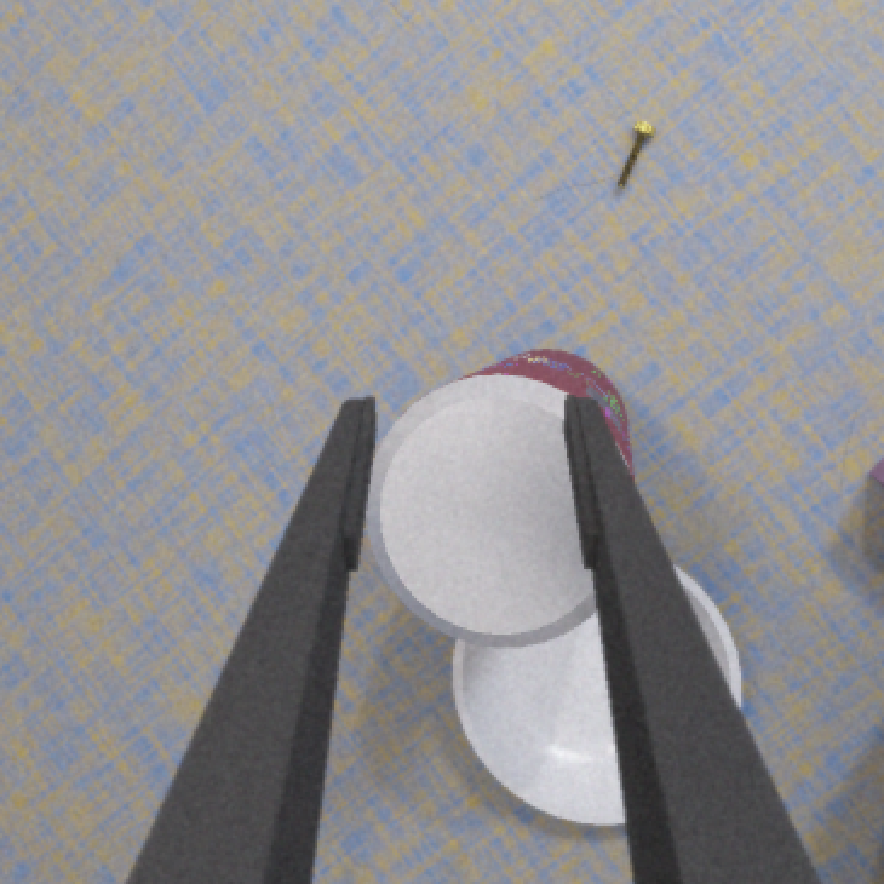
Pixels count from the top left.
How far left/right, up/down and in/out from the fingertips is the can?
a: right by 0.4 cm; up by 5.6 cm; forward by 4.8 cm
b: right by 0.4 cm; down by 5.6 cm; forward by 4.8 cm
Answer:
b
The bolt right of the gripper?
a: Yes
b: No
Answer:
a
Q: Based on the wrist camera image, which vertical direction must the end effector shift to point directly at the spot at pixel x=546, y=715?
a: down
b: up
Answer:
a
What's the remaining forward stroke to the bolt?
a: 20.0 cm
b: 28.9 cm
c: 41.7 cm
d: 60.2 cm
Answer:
a
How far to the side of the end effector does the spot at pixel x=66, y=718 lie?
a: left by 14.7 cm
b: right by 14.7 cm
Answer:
a
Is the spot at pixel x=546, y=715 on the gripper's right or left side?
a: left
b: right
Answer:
b
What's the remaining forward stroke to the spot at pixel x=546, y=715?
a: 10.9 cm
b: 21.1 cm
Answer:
a
